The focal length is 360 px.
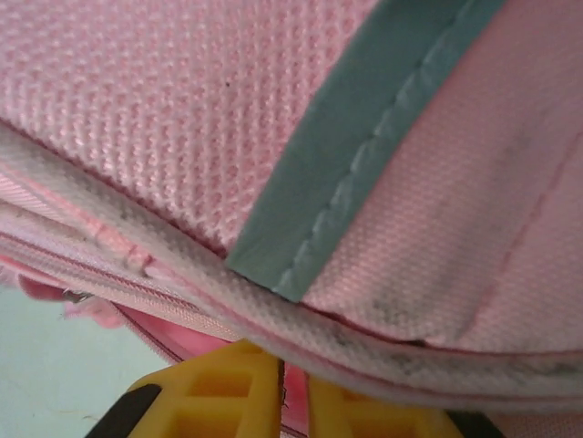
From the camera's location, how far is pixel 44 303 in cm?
22.7

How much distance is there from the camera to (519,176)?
2.40 inches

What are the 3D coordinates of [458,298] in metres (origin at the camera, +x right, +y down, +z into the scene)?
(0.029, 0.014, 0.062)

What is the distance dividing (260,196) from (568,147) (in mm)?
53

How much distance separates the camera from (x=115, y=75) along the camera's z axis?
0.200 feet

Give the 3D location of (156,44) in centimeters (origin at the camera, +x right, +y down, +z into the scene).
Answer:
(-2.3, -3.0, 6.1)

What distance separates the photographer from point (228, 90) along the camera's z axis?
0.061 meters

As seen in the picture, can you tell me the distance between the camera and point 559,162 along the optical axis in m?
0.061

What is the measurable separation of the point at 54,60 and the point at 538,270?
0.092 meters

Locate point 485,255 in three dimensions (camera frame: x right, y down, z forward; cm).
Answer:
(3.4, 0.6, 6.2)

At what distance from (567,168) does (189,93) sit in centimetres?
6.6

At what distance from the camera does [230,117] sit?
61mm

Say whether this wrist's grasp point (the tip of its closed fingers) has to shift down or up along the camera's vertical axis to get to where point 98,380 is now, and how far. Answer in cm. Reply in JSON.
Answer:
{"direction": "down", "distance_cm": 6.0}

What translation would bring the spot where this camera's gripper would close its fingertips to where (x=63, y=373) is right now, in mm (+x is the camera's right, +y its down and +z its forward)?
(-141, 61, 124)

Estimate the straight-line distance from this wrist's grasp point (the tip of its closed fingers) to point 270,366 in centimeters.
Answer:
2.4

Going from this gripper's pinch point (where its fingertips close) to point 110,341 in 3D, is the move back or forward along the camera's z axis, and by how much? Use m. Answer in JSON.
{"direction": "forward", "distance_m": 0.109}

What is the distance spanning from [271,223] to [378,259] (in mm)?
19

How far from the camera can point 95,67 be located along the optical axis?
2.41 inches

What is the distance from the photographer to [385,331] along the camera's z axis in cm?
6.2

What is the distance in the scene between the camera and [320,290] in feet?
0.204
